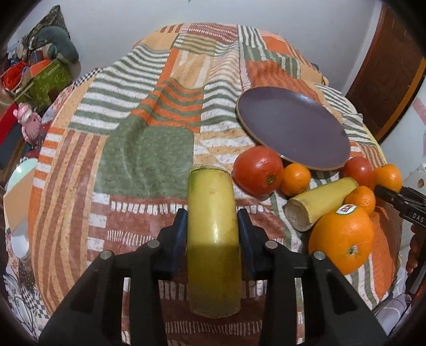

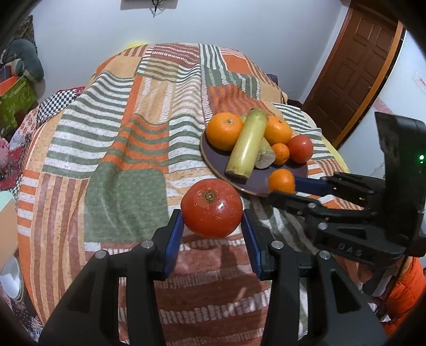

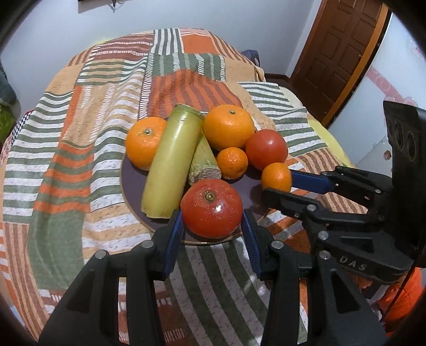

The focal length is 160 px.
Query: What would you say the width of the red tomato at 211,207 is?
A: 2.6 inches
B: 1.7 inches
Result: B: 1.7 inches
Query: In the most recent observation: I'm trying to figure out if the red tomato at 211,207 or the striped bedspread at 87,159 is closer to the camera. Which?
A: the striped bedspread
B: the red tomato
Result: B: the red tomato
